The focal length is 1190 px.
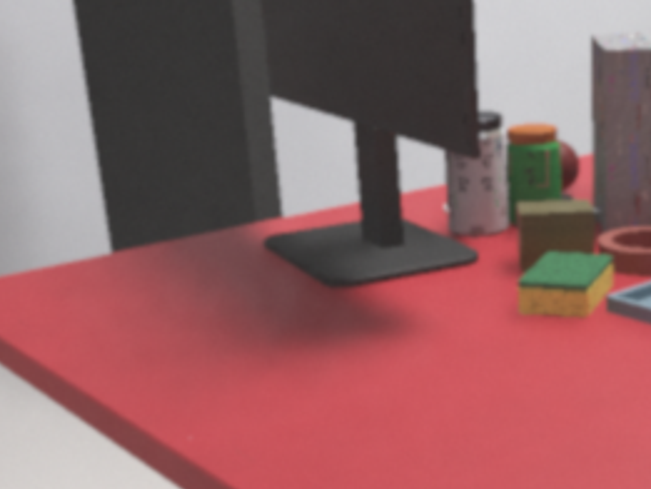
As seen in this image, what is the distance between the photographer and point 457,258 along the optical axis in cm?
119.1

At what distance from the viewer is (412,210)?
4.763 ft

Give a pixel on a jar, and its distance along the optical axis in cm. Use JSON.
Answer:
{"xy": [532, 165], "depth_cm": 129.3}

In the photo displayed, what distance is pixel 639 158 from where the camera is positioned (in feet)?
4.068

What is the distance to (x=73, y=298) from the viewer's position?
119.4cm

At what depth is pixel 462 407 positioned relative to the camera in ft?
2.754

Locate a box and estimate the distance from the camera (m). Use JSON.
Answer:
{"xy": [624, 130], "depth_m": 1.235}

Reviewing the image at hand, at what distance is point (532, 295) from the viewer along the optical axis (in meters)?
1.024

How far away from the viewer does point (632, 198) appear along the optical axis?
4.106 ft

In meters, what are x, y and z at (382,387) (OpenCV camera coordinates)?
(0.043, 0.108, 0.891)

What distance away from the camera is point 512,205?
132.0cm
